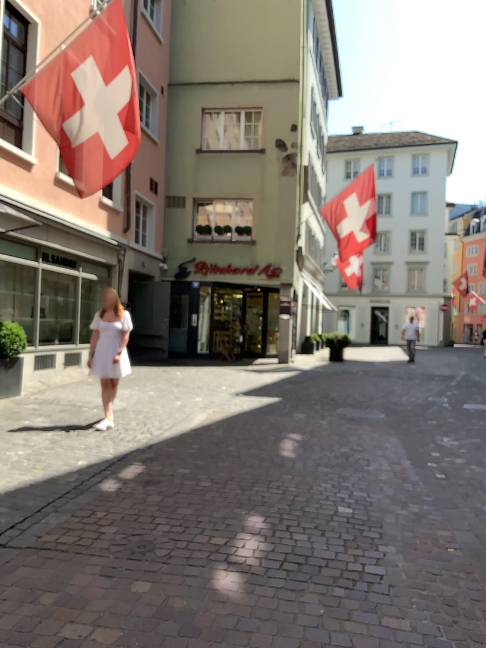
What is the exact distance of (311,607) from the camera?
255 cm

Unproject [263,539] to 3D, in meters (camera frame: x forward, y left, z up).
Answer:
(3.34, -0.12, -1.34)

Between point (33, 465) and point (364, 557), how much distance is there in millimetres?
2939

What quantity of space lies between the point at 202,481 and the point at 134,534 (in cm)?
117

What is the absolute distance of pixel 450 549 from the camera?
133 inches

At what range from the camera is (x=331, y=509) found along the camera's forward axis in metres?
3.94

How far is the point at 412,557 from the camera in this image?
10.5ft

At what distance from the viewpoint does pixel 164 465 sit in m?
4.84

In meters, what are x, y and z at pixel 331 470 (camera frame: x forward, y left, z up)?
(4.88, -0.79, -1.34)

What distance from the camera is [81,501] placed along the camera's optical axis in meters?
3.91

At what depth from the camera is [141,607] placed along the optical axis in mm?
2498

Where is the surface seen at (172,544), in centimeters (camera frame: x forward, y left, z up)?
(321, 43, -131)

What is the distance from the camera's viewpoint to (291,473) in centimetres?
476

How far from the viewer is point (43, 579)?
2.75 metres
